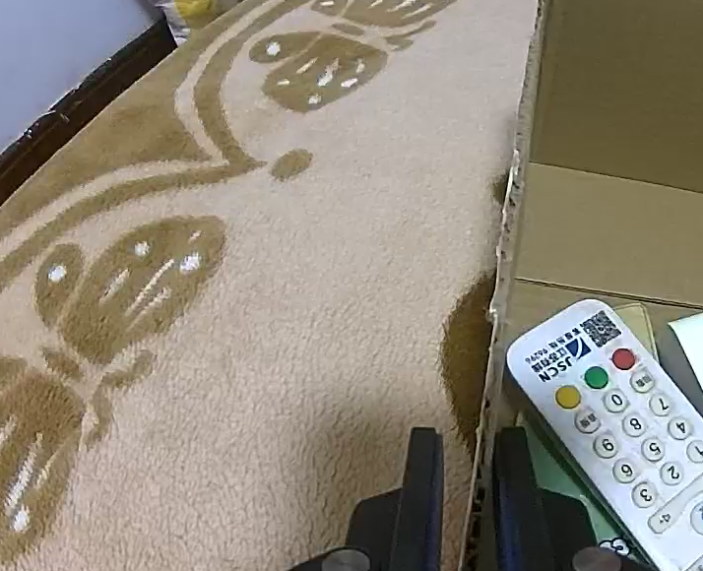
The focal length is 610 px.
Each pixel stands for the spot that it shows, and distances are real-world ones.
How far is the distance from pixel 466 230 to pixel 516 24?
0.20 meters

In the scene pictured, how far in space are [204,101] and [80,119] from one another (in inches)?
34.65

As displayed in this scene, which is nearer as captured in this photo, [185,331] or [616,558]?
[616,558]

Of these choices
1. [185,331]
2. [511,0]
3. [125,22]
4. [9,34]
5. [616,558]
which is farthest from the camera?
[125,22]

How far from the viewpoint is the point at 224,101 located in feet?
1.23

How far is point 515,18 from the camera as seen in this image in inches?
15.34

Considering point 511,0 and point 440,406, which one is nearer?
point 440,406

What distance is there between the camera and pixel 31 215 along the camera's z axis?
1.119ft

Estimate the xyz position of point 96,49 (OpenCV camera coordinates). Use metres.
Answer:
(-0.535, -0.468, 1.096)

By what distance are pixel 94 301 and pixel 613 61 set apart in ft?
0.87

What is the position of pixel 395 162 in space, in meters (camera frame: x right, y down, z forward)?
(0.022, -0.063, 0.308)

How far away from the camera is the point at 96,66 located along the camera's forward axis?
3.664ft

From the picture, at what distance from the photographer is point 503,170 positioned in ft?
0.95

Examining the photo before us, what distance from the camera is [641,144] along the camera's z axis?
0.809 ft

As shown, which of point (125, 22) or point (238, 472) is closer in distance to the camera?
point (238, 472)

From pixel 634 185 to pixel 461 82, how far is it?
130 mm

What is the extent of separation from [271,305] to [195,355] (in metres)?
0.04

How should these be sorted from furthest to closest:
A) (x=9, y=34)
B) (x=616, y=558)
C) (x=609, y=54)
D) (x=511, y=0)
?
(x=9, y=34) > (x=511, y=0) > (x=609, y=54) > (x=616, y=558)

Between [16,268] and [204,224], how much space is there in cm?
12.1

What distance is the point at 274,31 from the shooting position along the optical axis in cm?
43.0

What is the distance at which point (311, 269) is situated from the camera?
27.2 centimetres

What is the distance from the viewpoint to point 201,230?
301mm

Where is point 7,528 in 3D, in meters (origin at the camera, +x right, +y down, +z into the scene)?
(-0.154, 0.101, 0.218)
